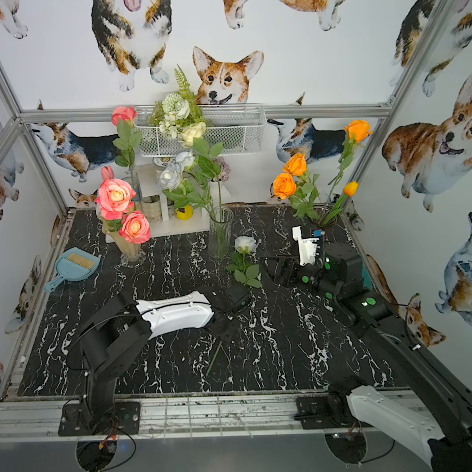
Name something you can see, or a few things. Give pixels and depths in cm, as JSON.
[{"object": "orange tulip", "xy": [351, 188], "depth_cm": 85.7}, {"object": "woven small jar", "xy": [151, 205], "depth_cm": 113.6}, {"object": "yellow fluted vase", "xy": [132, 257], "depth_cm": 104.0}, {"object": "clear glass cylinder vase", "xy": [220, 220], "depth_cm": 99.9}, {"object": "teal dustpan with brush", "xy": [74, 264], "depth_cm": 104.6}, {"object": "purple glass vase", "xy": [321, 216], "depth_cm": 95.0}]
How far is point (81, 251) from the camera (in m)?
1.090
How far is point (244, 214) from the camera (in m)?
1.227
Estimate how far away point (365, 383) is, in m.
0.662
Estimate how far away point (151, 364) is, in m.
0.841
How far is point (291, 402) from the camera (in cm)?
78.6
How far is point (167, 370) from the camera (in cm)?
82.9
